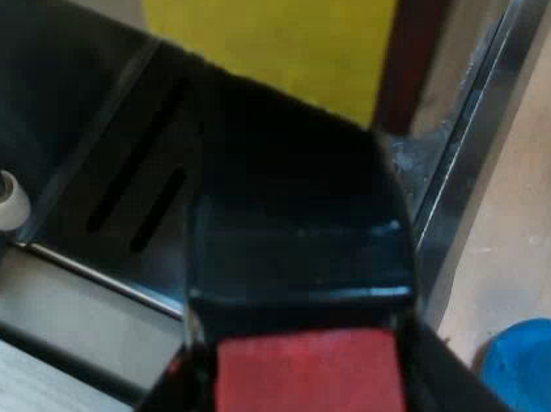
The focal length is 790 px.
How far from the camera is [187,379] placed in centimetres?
9.4

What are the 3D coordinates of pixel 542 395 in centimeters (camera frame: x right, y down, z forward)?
(9.0, 6.4, 26.9)

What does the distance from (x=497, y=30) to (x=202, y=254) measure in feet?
0.792

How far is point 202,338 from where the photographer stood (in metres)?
0.091

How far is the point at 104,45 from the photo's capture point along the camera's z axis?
0.257m

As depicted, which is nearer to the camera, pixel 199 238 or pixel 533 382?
pixel 199 238

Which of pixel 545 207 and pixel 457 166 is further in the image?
pixel 545 207

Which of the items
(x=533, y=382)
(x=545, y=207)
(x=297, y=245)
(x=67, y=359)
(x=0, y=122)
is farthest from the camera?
(x=545, y=207)

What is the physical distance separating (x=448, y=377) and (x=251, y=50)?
46 millimetres

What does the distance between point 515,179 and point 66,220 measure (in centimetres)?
18.4

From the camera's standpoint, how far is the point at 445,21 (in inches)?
2.49

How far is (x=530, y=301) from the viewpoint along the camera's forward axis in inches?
12.15

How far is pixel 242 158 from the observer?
0.095 meters

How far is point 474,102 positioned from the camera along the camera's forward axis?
284 mm

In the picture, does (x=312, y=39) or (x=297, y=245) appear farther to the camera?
(x=297, y=245)

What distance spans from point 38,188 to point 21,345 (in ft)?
0.161

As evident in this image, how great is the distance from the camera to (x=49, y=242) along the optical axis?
253 mm

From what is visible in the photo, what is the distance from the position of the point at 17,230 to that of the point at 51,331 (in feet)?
0.111

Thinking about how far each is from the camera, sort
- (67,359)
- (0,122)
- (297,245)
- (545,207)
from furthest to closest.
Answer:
(545,207) → (67,359) → (0,122) → (297,245)

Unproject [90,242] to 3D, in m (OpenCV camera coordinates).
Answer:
(-0.059, 0.012, 0.253)

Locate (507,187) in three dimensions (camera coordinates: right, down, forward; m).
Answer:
(0.096, -0.008, 0.330)

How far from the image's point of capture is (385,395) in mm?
87

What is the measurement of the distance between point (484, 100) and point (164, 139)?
4.54 inches
